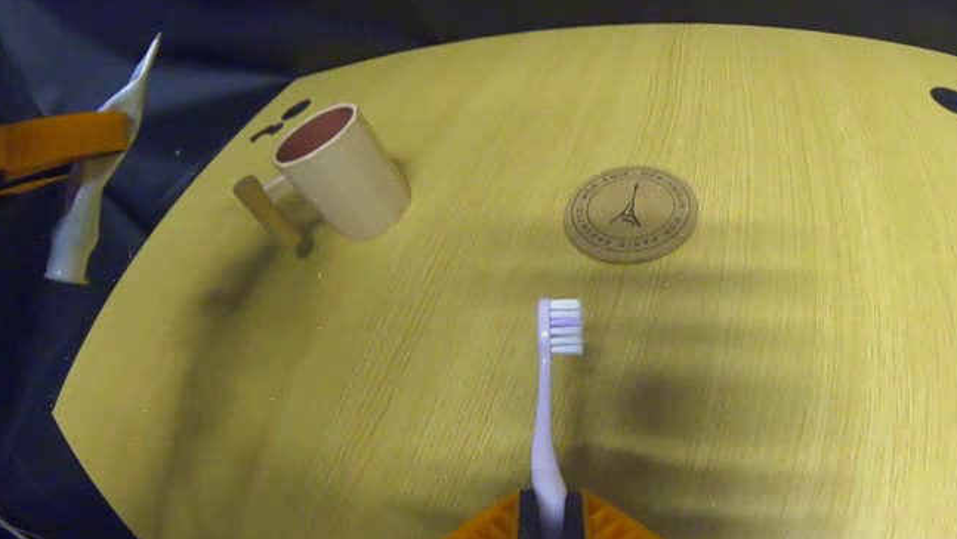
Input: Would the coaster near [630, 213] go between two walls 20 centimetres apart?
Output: yes
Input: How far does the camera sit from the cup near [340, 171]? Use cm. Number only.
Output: 32.7
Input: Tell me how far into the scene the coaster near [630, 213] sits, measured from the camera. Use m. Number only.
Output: 0.321
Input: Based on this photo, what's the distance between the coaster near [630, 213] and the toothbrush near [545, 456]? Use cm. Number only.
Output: 22.2
